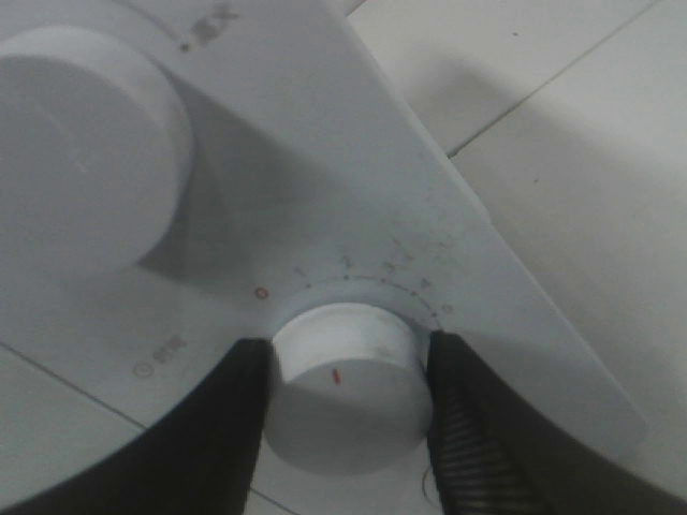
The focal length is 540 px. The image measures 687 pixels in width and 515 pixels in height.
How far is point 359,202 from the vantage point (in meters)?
0.107

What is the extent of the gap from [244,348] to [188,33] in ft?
0.195

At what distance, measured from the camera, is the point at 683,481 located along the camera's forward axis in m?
0.163

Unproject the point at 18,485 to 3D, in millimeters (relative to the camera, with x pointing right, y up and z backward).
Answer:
(-80, -61, -133)

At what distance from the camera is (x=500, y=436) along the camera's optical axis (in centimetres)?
7.8

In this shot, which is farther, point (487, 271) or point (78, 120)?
point (487, 271)

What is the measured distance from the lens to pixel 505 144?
0.351 m

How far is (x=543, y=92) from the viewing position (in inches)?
14.25

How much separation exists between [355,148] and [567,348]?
0.078m

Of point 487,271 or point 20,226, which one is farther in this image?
point 487,271

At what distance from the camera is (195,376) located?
123 millimetres

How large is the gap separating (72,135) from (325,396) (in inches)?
2.60

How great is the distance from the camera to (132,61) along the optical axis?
0.084m

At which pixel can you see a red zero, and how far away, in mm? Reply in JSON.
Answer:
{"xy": [259, 292], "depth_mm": 114}

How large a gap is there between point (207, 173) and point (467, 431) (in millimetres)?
65

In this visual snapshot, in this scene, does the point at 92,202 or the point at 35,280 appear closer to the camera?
the point at 92,202

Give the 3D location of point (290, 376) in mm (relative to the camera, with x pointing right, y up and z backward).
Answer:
(-11, -28, -107)

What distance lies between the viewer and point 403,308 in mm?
121
